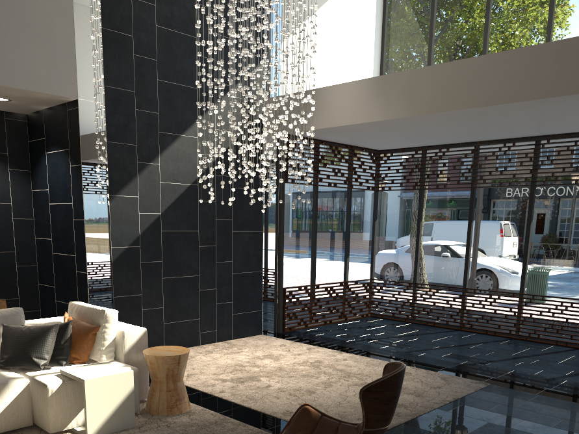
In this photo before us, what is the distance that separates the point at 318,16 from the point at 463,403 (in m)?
5.99

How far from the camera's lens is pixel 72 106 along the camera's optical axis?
20.2 feet

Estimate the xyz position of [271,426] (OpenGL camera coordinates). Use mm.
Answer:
(-144, -1649, -4235)

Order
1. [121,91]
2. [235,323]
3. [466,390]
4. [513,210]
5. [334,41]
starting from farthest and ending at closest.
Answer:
[334,41] → [513,210] → [235,323] → [121,91] → [466,390]

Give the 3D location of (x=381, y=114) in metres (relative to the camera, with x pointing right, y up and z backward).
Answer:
(1.08, 1.16, -7.03)

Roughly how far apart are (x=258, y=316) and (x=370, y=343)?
163 centimetres

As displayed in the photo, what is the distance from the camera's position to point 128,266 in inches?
252

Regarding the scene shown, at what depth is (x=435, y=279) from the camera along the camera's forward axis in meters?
8.98

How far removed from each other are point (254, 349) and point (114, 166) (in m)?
2.70

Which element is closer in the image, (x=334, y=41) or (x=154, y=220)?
(x=154, y=220)

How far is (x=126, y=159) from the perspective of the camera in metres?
6.44

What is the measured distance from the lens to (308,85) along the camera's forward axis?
8.61 meters

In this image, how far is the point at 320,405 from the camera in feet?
15.6

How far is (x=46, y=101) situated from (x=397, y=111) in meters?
3.84

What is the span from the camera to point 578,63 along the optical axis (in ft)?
18.3

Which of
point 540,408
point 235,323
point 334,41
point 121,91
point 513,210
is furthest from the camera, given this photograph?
point 334,41

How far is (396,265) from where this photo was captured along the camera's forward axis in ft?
31.2

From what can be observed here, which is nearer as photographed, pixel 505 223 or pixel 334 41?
pixel 505 223

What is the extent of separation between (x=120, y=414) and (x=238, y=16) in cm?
536

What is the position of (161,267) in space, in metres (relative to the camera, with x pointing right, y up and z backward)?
(-1.54, -0.60, -6.73)

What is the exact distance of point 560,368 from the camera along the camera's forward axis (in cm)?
634

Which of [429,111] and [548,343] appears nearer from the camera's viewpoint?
[429,111]

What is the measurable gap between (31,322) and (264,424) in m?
2.32
